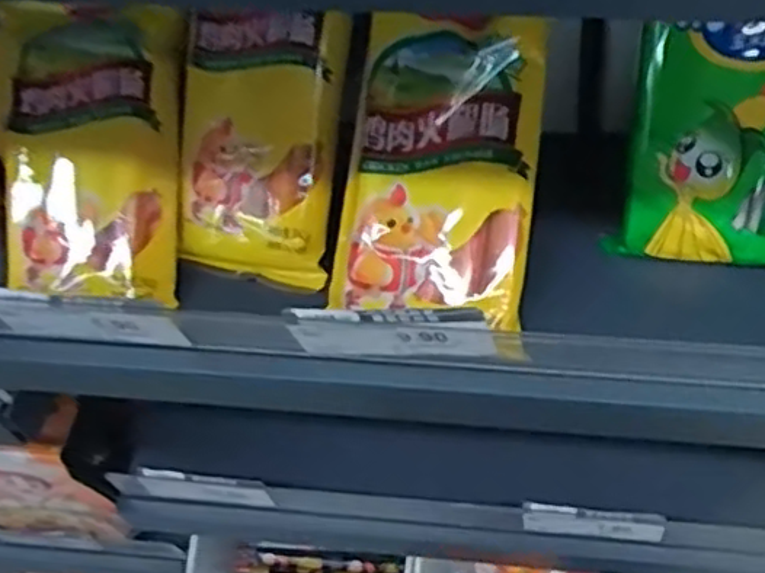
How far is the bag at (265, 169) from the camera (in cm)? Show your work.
Edges: (272, 12), (246, 275)
True span ~ 14.2 cm
Span in pixels = sqrt((272 - 246)**2 + (275 - 12)**2) = 264 px
Focal length ~ 840 px
Distance from the camera = focal length * true span / span in pixels = 840 * 14.2 / 264 = 45.2 cm
